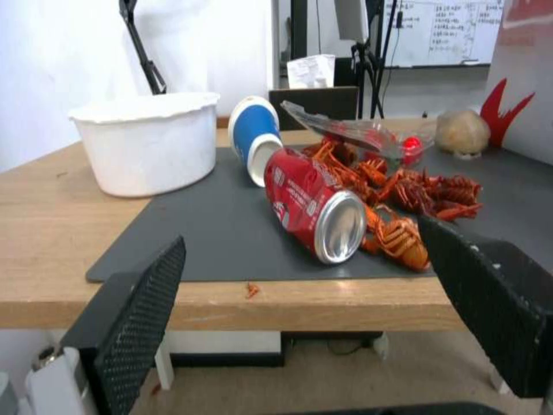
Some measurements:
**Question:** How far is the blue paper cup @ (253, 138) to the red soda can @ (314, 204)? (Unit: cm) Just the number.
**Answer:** 18.6

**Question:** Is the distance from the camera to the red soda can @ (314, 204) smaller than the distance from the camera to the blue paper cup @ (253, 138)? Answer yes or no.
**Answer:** yes

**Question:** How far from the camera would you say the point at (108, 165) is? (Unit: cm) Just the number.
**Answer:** 39.4

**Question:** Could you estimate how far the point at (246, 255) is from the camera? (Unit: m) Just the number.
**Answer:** 0.285

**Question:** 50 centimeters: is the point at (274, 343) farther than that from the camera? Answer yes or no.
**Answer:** yes

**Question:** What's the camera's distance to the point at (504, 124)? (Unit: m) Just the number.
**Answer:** 0.522

